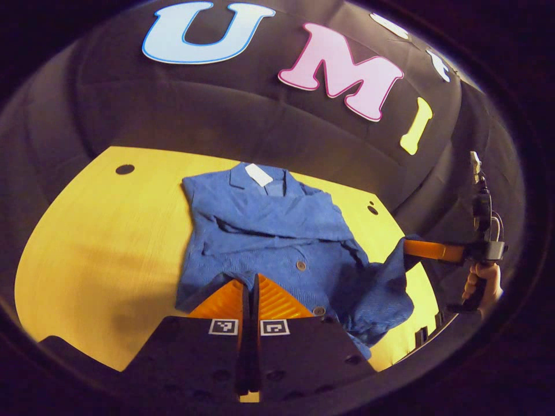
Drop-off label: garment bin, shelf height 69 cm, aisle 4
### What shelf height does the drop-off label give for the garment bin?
The label gives a shelf height of 69 cm.

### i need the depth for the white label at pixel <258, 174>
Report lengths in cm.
54.2 cm

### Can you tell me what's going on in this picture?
A gripper with orange fingers faces a blue button-up garment on a yellow table, while a second gripper held by a hand is at the garment's sleeve and colorful letters hang on a black cloth backdrop.

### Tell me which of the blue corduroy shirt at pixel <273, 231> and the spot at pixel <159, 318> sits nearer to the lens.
the spot at pixel <159, 318>

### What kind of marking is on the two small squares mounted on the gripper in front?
They carry black-and-white square patterns that look like fiducial markers.

